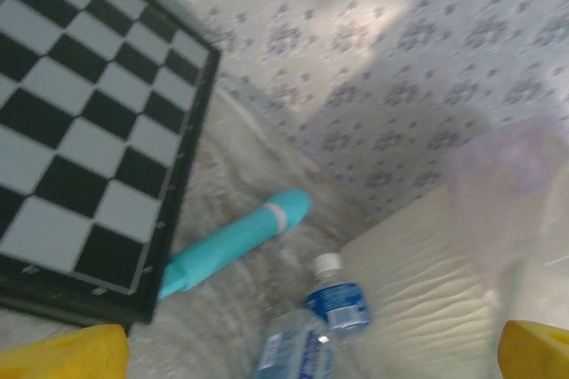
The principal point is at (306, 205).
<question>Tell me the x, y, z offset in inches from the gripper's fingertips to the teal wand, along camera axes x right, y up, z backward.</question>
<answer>[-2.6, -0.2, -10.1]</answer>
